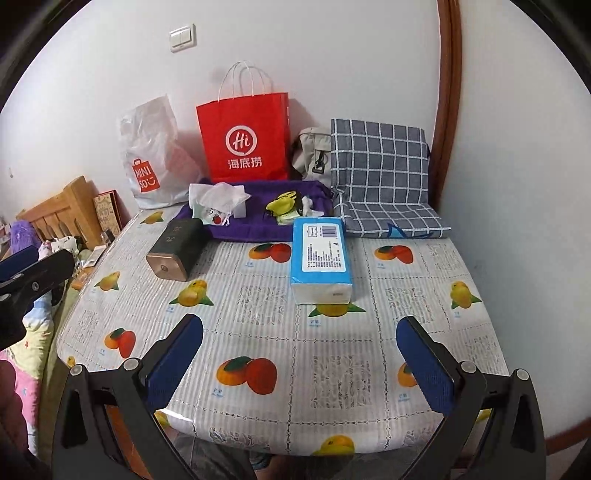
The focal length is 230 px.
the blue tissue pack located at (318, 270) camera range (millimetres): 331
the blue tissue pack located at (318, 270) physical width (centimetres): 8.8
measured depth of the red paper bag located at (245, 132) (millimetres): 519
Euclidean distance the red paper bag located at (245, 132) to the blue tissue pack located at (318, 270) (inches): 16.5
